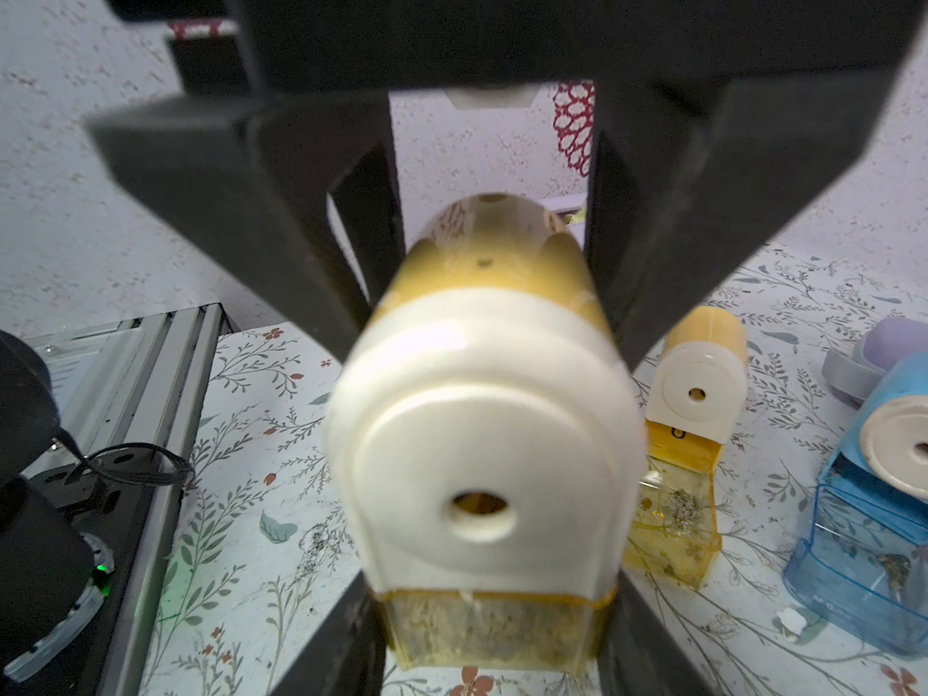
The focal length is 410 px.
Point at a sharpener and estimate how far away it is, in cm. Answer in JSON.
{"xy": [483, 443], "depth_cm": 5.0}
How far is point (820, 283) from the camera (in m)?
0.476
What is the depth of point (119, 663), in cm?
18.1
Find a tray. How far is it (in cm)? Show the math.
Pixel: (448, 625)
Edge pixels: (386, 630), (603, 633)
Size in pixels = √((603 - 386)² + (633 - 630)²) = 217 px
Actual size ≈ 4.3 cm
Distance = focal length × actual size / size in pixels = 410 × 4.3 / 217 = 8.1 cm
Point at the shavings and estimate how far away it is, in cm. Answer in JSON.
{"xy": [897, 568], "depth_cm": 21.1}
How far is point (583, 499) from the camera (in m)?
0.055
